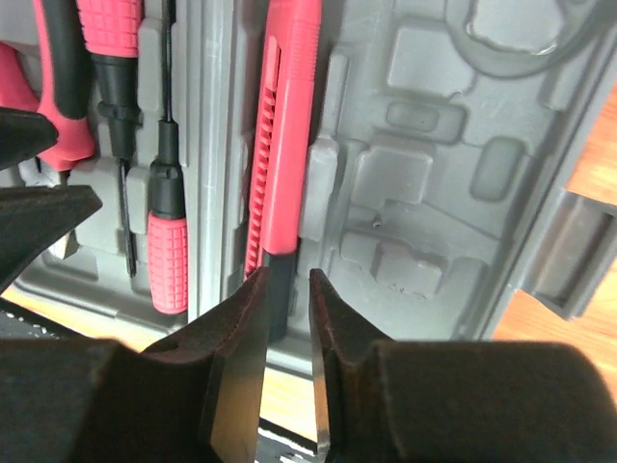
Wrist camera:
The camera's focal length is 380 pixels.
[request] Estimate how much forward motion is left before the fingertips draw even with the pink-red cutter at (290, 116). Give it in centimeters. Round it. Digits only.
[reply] 4
